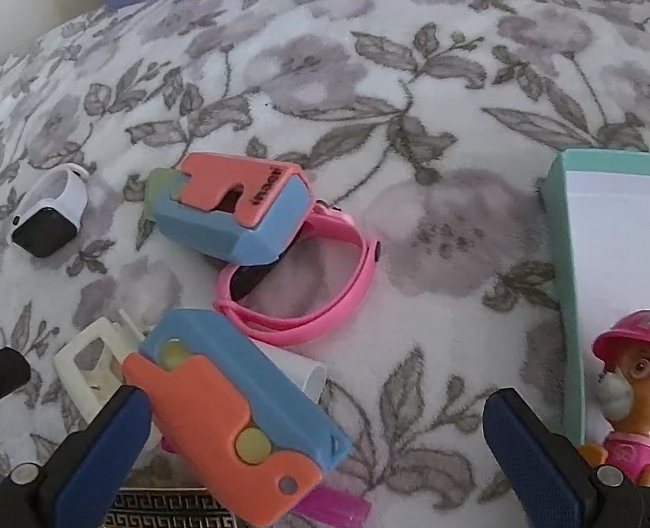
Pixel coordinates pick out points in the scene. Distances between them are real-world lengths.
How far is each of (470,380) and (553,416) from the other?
38mm

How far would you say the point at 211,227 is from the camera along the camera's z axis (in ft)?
0.48

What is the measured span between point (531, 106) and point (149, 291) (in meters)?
0.21

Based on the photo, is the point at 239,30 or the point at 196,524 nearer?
the point at 196,524

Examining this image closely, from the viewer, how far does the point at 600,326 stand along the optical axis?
0.13m

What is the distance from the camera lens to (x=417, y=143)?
18.1cm

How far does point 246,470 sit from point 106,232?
15.9 centimetres

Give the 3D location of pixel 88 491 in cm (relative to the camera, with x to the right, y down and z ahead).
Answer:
(-5.1, 4.9, 6.6)

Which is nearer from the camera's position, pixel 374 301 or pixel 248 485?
pixel 248 485

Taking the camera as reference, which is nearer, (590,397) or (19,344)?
(590,397)

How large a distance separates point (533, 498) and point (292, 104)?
20.3 cm

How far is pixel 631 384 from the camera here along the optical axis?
0.09m

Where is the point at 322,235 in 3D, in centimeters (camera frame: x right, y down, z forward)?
(-0.1, -1.2, 17.1)

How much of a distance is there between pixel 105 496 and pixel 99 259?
0.15m

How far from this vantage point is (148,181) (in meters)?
0.20

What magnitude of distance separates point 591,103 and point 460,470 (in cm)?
19.7

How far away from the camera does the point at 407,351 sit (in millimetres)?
149

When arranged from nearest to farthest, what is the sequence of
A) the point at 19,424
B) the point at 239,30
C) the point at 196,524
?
the point at 196,524 < the point at 19,424 < the point at 239,30

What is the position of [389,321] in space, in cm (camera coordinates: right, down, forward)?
(2.5, 2.2, 15.4)

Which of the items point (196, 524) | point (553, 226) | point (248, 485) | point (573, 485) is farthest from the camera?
point (553, 226)

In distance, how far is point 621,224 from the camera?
0.14m

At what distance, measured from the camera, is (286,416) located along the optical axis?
4.12 inches

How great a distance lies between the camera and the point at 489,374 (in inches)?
5.50
